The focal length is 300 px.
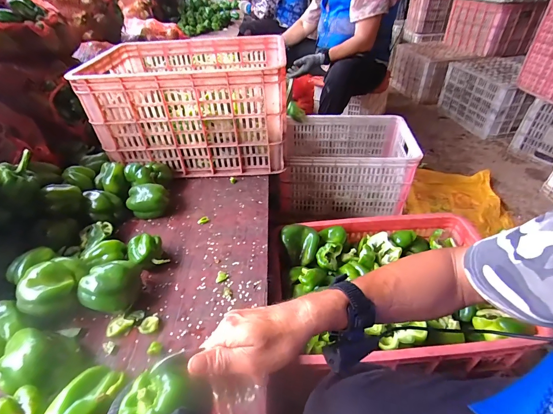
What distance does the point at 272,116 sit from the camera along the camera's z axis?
0.727 m

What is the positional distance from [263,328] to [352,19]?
1406mm

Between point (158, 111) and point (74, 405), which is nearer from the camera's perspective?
point (74, 405)

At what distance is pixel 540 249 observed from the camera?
0.286 meters

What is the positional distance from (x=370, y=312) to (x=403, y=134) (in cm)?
94.5

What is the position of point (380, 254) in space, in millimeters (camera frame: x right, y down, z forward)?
(257, 117, 738)

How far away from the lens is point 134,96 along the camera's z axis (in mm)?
702

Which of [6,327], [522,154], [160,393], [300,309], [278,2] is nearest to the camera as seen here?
[160,393]

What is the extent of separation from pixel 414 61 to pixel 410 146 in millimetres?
1089

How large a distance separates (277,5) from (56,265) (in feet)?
8.384

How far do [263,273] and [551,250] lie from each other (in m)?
0.430

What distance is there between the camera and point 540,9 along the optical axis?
1.578m

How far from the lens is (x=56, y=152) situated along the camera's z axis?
85.4 cm

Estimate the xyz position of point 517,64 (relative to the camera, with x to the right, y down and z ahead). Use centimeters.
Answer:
(121.2, -71.6, 149.4)

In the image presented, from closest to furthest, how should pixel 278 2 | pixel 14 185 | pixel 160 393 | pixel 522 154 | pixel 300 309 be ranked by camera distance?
pixel 160 393
pixel 300 309
pixel 14 185
pixel 522 154
pixel 278 2

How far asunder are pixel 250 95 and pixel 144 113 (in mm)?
263

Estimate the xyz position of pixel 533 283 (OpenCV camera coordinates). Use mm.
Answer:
(249, 74, 287)

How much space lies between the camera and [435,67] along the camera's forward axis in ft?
5.673

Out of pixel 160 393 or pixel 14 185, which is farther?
pixel 14 185

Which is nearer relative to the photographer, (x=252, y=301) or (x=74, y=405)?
(x=74, y=405)

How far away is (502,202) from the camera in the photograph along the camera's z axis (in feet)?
3.903

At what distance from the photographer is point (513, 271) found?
30.8cm

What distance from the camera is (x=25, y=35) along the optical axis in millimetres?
835
